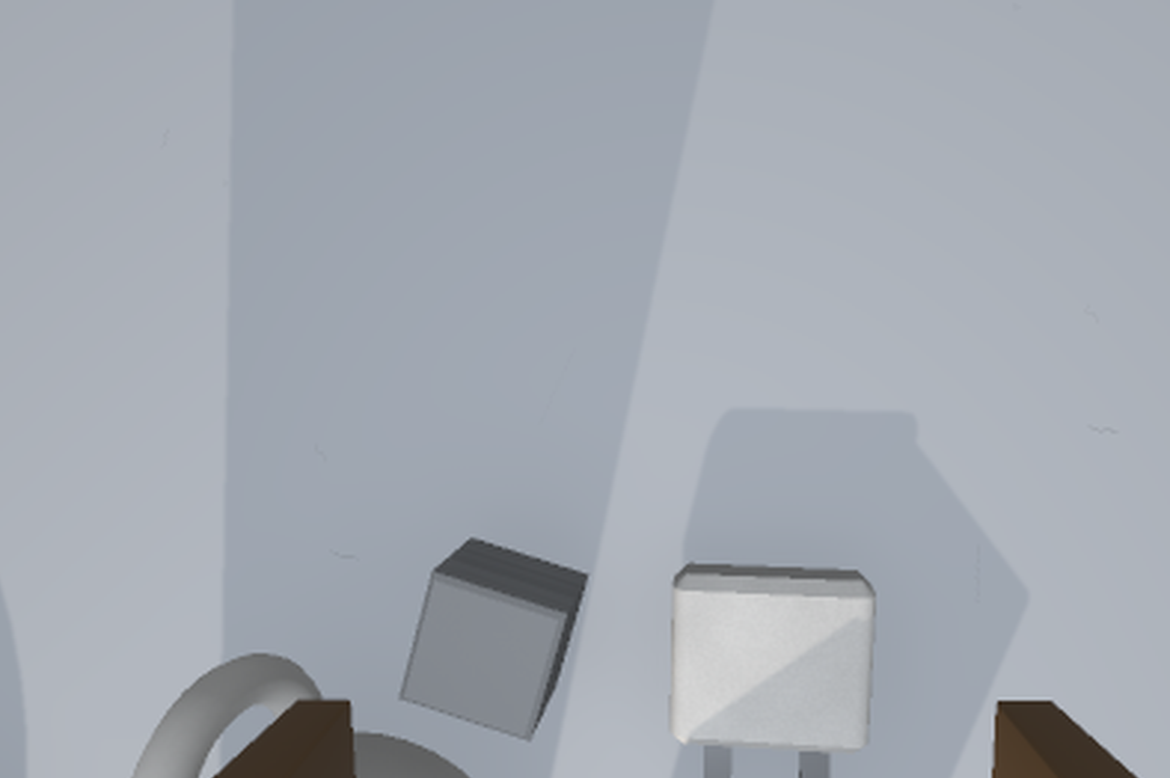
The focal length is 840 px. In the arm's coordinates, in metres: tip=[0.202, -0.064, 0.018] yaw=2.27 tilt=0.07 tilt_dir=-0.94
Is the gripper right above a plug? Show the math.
Plug: pixel (770, 669)
Where the gripper would land: (684, 654)
Error right in the image ≈ 0.019 m
Error up in the image ≈ -0.003 m
Image right, in the arm's axes = (cos(yaw), sin(yaw)) = (cos(2.27), sin(2.27)) = (-0.644, 0.765)
Image up, in the arm's axes = (-sin(yaw), cos(yaw)) = (-0.765, -0.644)
Move = error right × image right + error up × image up = 0.019 × (-0.644, 0.765) + (-0.003) × (-0.765, -0.644) = (-0.010, 0.016) m
Target = tip + move = (0.202, -0.064) + (-0.010, 0.016) = (0.192, -0.048) m
Length of the move = √((-0.010)² + 0.016²) = 0.019 m
Lined up (within 0.02 m)? 0.019 < 0.02, so yes
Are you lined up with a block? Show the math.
Block: pixel (494, 636)
Where the gripper would land: (684, 654)
Error right in the image ≈ -0.038 m
Error up in the image ≈ 0.010 m
Image right, in the arm's axes = (cos(yaw), sin(yaw)) = (cos(2.27), sin(2.27)) = (-0.644, 0.765)
Image up, in the arm's axes = (-sin(yaw), cos(yaw)) = (-0.765, -0.644)
Move = error right × image right + error up × image up = -0.038 × (-0.644, 0.765) + 0.010 × (-0.765, -0.644) = (0.017, -0.036) m
Target = tip + move = (0.202, -0.064) + (0.017, -0.036) = (0.219, -0.100) m
Length of the move = √(0.017² + (-0.036)²) = 0.040 m
Lined up (within 0.02 m)? 0.040 ≥ 0.02, so no
